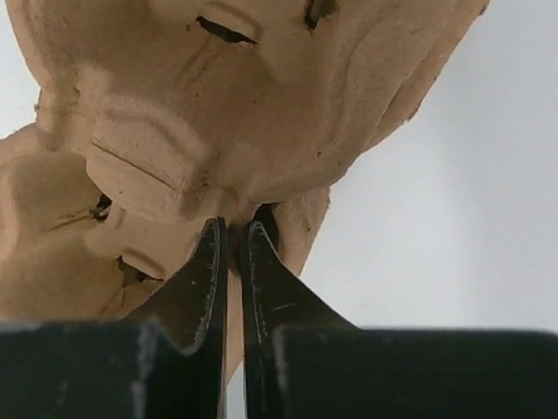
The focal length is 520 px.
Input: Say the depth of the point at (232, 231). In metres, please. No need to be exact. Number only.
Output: 0.14
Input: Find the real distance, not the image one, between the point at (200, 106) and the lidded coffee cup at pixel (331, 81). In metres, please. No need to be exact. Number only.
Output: Lidded coffee cup not visible.
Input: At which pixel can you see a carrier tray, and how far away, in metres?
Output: (249, 49), 0.13 m
